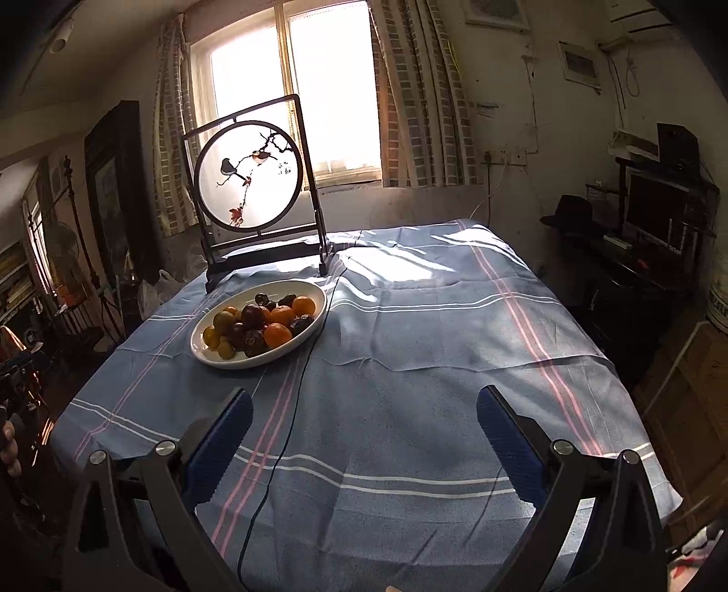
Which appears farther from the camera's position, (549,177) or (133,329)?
(133,329)

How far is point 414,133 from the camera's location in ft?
3.15

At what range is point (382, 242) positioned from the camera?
79.0cm

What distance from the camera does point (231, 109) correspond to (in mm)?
1127

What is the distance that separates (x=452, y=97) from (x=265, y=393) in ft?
4.00

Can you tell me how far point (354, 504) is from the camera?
19.3cm

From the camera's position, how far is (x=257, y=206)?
65.7cm

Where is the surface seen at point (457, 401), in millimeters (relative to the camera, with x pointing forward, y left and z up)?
(281, -99, -98)

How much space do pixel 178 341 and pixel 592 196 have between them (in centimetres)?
173.0

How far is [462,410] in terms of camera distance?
0.882ft

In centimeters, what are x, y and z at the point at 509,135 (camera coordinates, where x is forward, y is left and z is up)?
(102.7, -69.0, 84.3)

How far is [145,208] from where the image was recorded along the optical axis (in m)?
1.30

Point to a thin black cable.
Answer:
(295,410)

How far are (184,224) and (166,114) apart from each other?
2.214 ft

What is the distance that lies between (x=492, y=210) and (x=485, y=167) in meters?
0.21

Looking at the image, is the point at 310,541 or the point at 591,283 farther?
the point at 591,283

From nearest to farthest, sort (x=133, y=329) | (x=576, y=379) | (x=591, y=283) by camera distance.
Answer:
(x=576, y=379) < (x=591, y=283) < (x=133, y=329)

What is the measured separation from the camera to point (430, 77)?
84.0 cm
